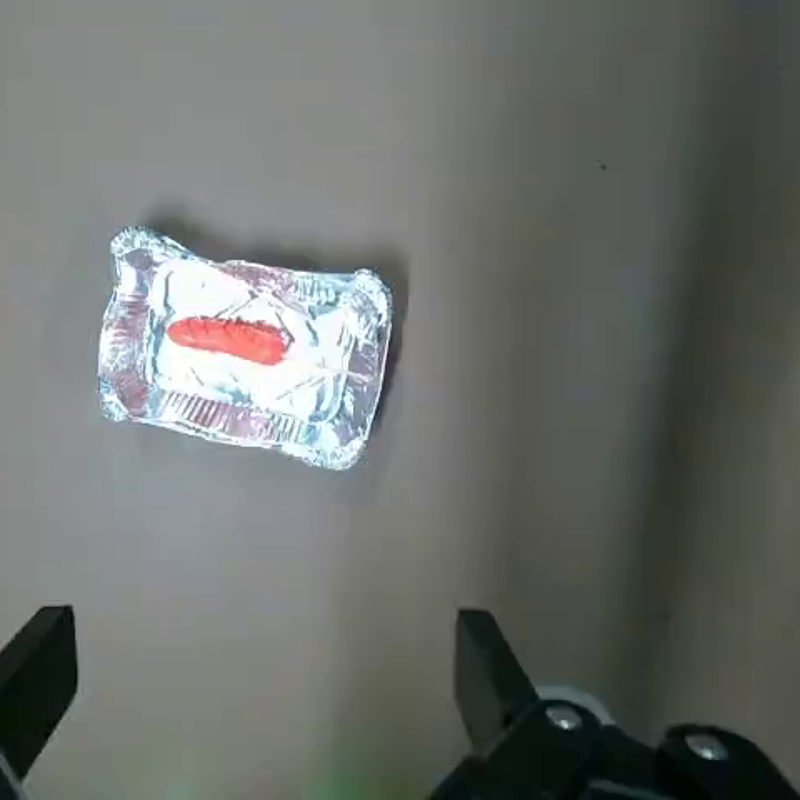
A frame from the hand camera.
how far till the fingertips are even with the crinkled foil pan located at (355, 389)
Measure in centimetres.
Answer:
Close to 37.6 centimetres.
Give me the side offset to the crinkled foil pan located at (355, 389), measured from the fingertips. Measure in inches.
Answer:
Around 1.7 inches right.
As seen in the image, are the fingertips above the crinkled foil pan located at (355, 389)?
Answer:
No.
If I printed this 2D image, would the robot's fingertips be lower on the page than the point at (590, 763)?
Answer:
No.
